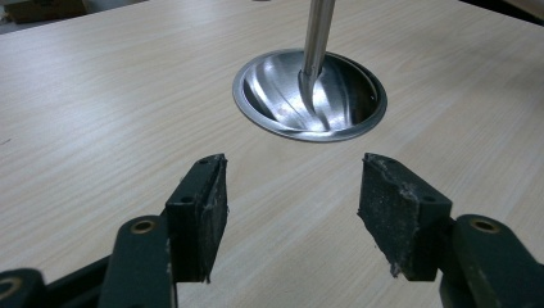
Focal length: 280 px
Question: How far off is pixel (273,19) from whoever took this picture?
Answer: Approx. 0.377 meters.

Question: How far off is pixel (512,53) from whoever took this picture?
Answer: Approx. 0.343 meters.

Question: How far off is pixel (394,282) from whoever took this picture?
Answer: Approx. 0.154 meters.

Question: How far off is pixel (267,253) from whoever took this picture?
Answer: Approx. 0.162 meters.

Question: How far off is pixel (525,166) from whoever took this picture?
Answer: Approx. 0.217 meters.

Question: How far off is pixel (518,48) from whoever took this picture?
Answer: Approx. 0.352 meters.

Question: Please tell me the depth of pixel (226,91) as seen from the camera.
Answer: Approx. 0.263 meters.

Question: Roughly how far is pixel (394,282) from pixel (273,19) in the actual scene?
Answer: Approx. 0.344 meters.

